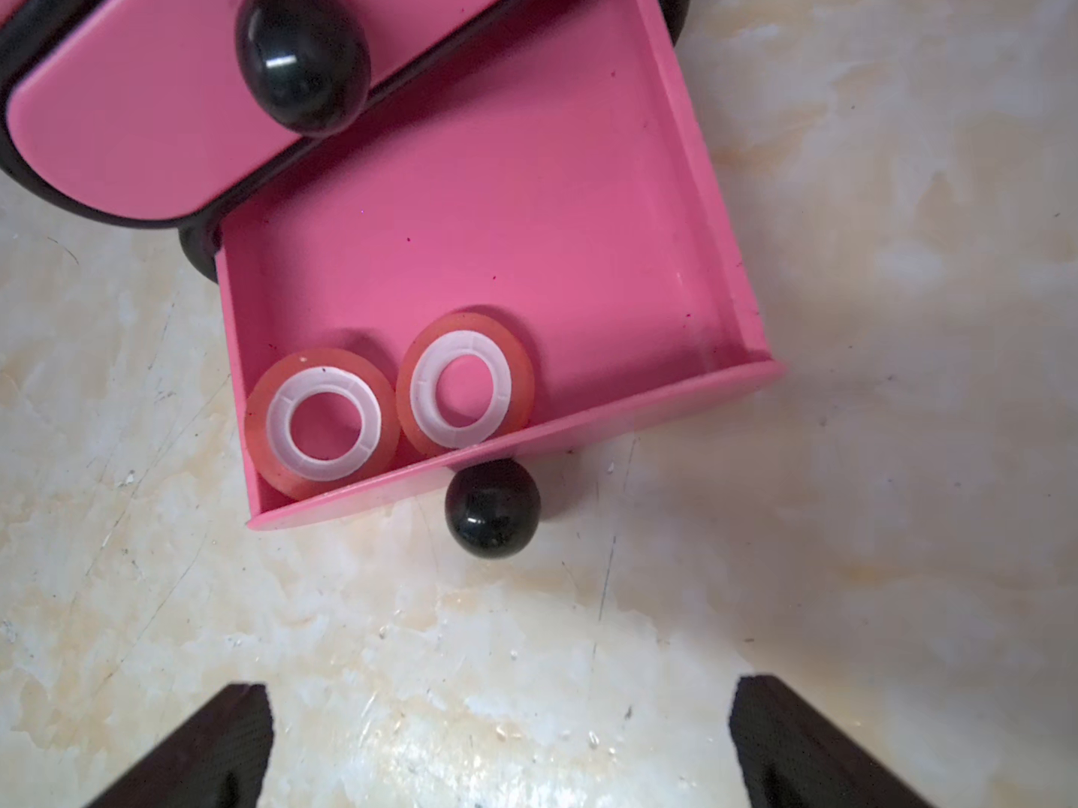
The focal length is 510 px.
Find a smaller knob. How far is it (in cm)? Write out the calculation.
Position in the image: (302, 47)
Endpoints: (239, 62), (369, 62)
Apparent span = 369 - 239 = 130 px
Actual span: about 3.1 cm
Distance from the camera = focal length * actual span / apparent span = 510 * 3.1 / 130 = 12.2 cm
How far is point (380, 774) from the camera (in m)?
0.192
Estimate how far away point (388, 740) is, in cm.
19.3
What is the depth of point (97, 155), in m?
0.138
